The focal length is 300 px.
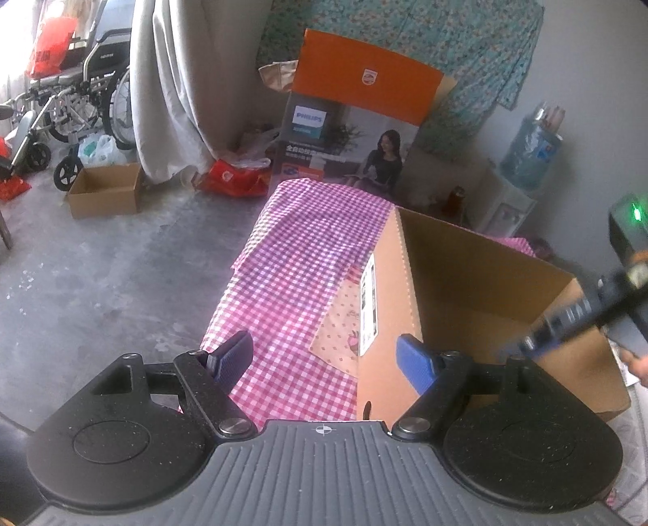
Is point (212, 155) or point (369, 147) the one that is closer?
point (369, 147)

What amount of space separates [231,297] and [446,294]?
0.857ft

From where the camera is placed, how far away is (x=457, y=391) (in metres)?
0.075

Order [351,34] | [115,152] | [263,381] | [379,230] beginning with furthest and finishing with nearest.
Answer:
[351,34]
[115,152]
[379,230]
[263,381]

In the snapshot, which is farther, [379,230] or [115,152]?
[115,152]

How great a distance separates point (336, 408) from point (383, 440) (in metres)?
0.208

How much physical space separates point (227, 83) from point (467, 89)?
3.802 feet

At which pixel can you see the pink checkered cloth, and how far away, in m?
(291,259), 0.364 m

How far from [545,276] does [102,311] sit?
1008 mm

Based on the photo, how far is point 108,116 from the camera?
98.3cm

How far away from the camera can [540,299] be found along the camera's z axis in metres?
0.365

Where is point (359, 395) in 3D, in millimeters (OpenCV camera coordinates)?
(30, 113, 249)

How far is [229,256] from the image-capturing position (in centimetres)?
96.1

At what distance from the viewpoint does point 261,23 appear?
1.077 metres

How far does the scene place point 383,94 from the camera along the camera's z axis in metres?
0.796

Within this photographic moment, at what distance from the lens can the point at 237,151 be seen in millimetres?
1228

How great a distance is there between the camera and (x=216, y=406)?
0.224 ft

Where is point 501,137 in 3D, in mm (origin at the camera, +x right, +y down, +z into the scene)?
(971, -715, 1358)
